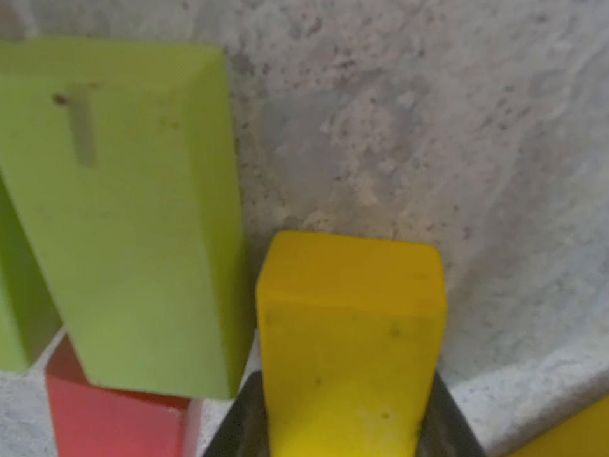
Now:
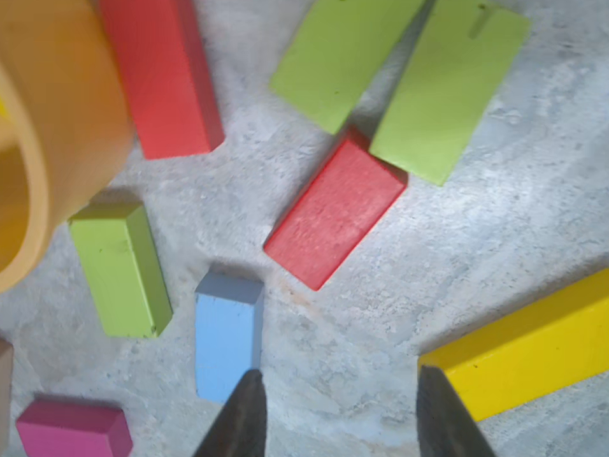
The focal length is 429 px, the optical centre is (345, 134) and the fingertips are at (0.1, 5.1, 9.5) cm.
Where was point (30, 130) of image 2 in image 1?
out of view
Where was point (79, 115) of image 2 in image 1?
out of view
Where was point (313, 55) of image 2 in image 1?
out of view
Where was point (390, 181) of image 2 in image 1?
[159, 411]
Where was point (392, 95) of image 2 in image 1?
[54, 300]
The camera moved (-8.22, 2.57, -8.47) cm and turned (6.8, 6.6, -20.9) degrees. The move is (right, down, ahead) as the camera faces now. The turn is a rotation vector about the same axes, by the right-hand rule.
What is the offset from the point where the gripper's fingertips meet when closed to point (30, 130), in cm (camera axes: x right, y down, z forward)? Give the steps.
Match in image 1: out of view, so can't triangulate
Depth by eye: about 11.5 cm
Right of the camera = (x - centre x) * depth / focal length = (30 - 345) * 11.5 / 429 = -8.4 cm
Down from the camera = (y - centre y) * depth / focal length = (130 - 134) * 11.5 / 429 = -0.1 cm
Offset = (right, down, depth) - fingertips = (-8.4, -0.1, 11.5) - (0.1, 5.1, 9.5) = (-8.5, -5.2, 2.0) cm
Between the fingers? no
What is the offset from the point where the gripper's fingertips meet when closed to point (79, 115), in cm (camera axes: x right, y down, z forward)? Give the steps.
Match in image 1: out of view, so can't triangulate
Depth by eye: about 13.6 cm
Right of the camera = (x - centre x) * depth / focal length = (79 - 345) * 13.6 / 429 = -8.4 cm
Down from the camera = (y - centre y) * depth / focal length = (115 - 134) * 13.6 / 429 = -0.6 cm
Offset = (right, down, depth) - fingertips = (-8.4, -0.6, 13.6) - (0.1, 5.1, 9.5) = (-8.5, -5.7, 4.1) cm
Between the fingers? no
